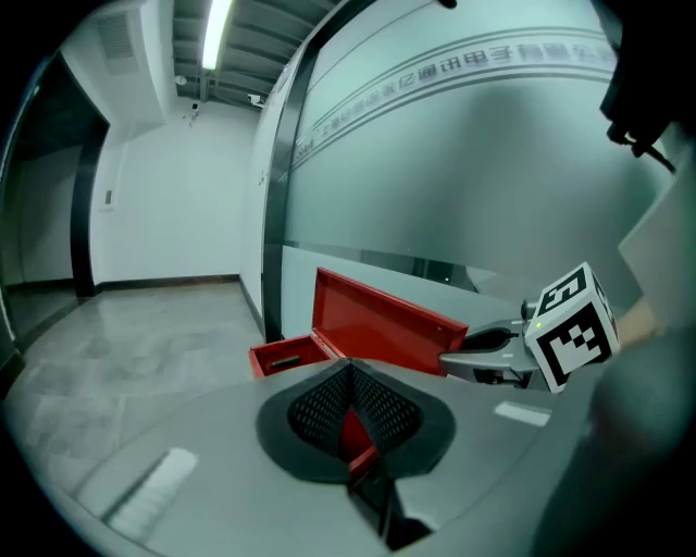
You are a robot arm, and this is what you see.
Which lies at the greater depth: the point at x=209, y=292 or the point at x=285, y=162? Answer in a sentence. The point at x=209, y=292 is the farther one.
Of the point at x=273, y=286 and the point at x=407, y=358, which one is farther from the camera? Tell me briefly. Farther: the point at x=273, y=286
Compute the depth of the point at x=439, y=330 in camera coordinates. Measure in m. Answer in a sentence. I'd say 0.206 m.
